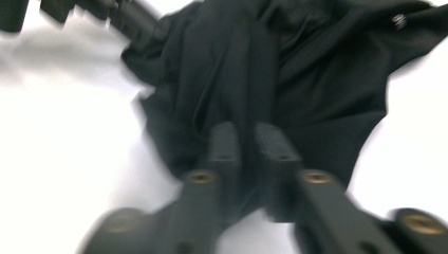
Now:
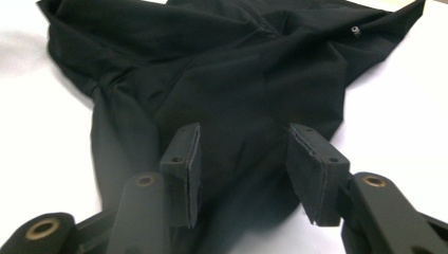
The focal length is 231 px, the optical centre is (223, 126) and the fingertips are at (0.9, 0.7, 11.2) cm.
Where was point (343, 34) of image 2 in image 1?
[386, 23]
